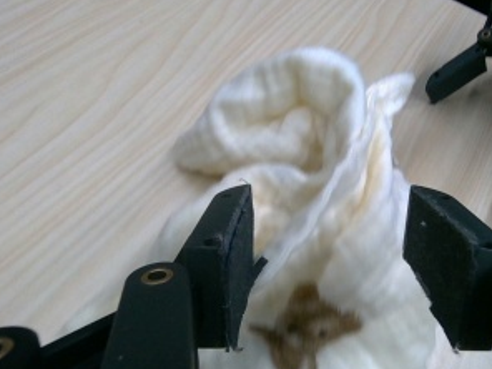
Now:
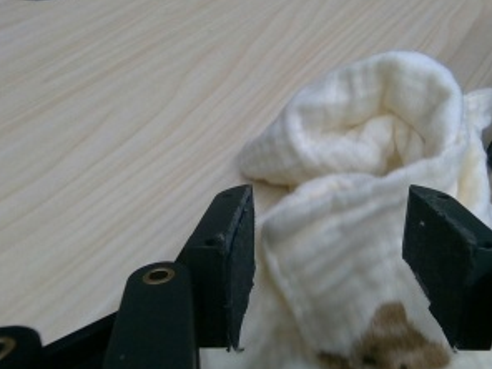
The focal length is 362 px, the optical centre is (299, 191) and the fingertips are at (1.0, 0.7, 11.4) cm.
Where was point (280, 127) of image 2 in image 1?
[205, 122]
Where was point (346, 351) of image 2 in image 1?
[272, 321]
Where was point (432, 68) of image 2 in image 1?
[336, 64]
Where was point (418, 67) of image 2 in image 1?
[321, 64]
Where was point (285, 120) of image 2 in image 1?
[209, 116]
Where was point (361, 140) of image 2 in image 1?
[281, 132]
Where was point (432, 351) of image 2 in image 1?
[347, 318]
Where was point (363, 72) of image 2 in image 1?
[273, 70]
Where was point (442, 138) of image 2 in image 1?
[348, 134]
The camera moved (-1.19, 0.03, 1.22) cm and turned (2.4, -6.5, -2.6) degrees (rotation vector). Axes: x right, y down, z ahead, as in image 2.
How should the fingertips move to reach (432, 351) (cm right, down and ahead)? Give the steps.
Same point in image 1: (347, 318)
Lens distortion: small
Corrected for the turn = (347, 318) rotated by (-2.4, 6.5, 2.6) degrees = (384, 341)
Parallax in x = 384 - 432 = -48 px
Pixels from centre = 384 - 299 = 85 px
Depth = (focal length * move right - pixels from centre * move ahead) / parallax = (362 * (-1.19) - 85 * 1.22) / (-48) = (-430.78 - 103.7) / (-48) = -534.48 / (-48) = 11.1 cm
Right of the camera = (x - centre x) * depth / focal length = (432 - 299) * 11.1 / 362 = 4.1 cm
Down from the camera = (y - centre y) * depth / focal length = (351 - 191) * 11.1 / 362 = 4.9 cm
Offset = (right, down, depth) - fingertips = (4.1, 4.9, 11.1) - (1.0, 0.7, 11.4) = (3.1, 4.2, -0.3) cm
Between the fingers? no
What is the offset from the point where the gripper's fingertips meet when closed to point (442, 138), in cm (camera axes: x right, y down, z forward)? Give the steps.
Same point in image 1: (348, 134)
Lens distortion: small
Corrected for the turn = (348, 134) rotated by (-2.4, 6.5, 2.6) degrees = (393, 152)
Parallax in x = 393 - 442 = -49 px
Pixels from centre = 393 - 299 = 94 px
Depth = (focal length * move right - pixels from centre * move ahead) / parallax = (362 * (-1.19) - 94 * 1.22) / (-49) = (-430.78 - 114.68) / (-49) = -545.46 / (-49) = 11.1 cm
Right of the camera = (x - centre x) * depth / focal length = (442 - 299) * 11.1 / 362 = 4.4 cm
Down from the camera = (y - centre y) * depth / focal length = (138 - 191) * 11.1 / 362 = -1.6 cm
Offset = (right, down, depth) - fingertips = (4.4, -1.6, 11.1) - (1.0, 0.7, 11.4) = (3.4, -2.3, -0.3) cm
Between the fingers? no
